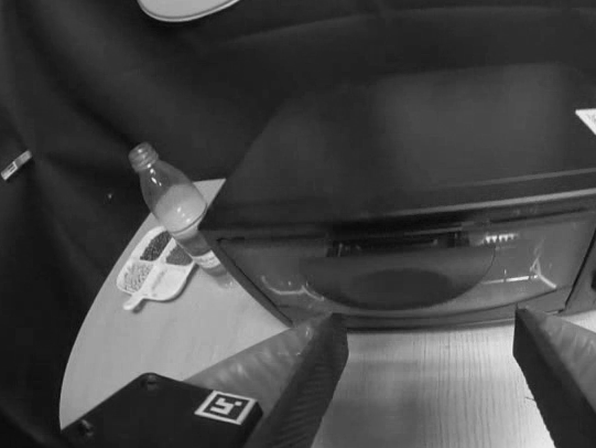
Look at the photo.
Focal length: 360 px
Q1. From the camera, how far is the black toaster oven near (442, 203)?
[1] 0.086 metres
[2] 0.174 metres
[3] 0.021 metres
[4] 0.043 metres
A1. 2

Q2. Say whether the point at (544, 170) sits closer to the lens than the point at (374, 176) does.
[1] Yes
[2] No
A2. 1

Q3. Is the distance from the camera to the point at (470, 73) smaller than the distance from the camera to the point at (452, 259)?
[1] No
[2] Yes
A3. 1

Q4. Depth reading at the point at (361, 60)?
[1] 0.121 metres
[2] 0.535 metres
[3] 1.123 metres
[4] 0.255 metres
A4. 2

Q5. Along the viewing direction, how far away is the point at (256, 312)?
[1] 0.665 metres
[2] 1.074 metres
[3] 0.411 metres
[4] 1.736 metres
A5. 3

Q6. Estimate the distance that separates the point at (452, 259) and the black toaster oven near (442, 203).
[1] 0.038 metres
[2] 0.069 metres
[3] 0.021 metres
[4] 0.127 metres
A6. 1

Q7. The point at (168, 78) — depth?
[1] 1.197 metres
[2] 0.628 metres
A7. 2

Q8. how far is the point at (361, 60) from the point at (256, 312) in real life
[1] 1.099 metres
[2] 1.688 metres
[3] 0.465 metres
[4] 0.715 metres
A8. 3

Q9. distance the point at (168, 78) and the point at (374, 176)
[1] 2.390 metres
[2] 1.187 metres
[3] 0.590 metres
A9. 3

